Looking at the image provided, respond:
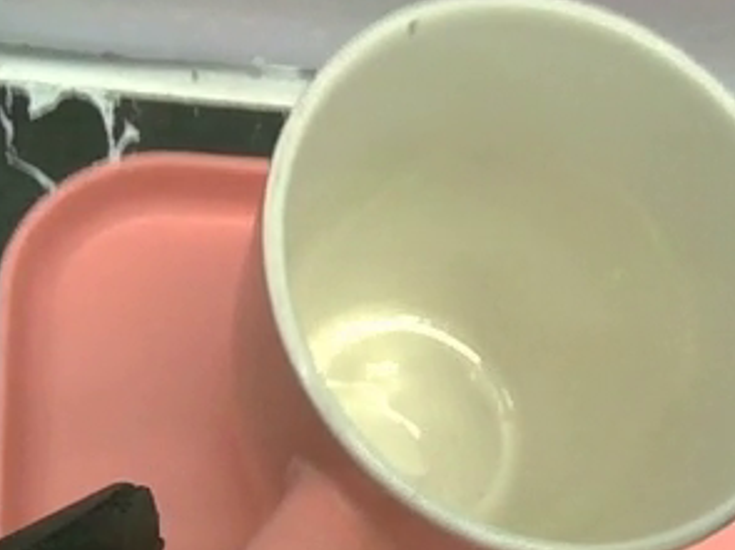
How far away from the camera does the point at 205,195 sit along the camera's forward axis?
24.4cm

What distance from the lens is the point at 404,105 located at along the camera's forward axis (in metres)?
0.17

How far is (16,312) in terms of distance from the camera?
22.2 centimetres

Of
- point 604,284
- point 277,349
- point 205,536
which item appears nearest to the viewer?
point 277,349

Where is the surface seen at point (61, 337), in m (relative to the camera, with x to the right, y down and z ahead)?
(-0.061, 0.013, 0.228)

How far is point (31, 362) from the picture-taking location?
0.22 metres

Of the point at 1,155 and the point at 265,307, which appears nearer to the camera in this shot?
the point at 265,307

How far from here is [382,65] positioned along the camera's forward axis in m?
0.16

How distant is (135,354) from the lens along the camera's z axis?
23.0 cm

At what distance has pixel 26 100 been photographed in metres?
0.25

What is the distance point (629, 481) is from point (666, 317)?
2.8 centimetres

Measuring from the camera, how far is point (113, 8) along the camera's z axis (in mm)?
258

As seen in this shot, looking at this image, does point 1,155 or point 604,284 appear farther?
point 1,155

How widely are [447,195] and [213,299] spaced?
0.226 ft

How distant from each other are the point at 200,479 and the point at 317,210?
0.254 feet

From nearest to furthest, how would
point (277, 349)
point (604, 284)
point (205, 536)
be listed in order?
point (277, 349), point (604, 284), point (205, 536)

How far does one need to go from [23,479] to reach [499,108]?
11.6cm

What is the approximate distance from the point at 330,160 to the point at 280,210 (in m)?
0.03

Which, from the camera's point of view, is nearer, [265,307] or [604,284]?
[265,307]

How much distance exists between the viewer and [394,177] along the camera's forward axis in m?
0.18

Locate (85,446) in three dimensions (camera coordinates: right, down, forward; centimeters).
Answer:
(-5.5, 3.5, 22.1)

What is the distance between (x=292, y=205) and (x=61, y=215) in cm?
9.9

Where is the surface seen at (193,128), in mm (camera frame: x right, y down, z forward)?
(-39, -33, 259)
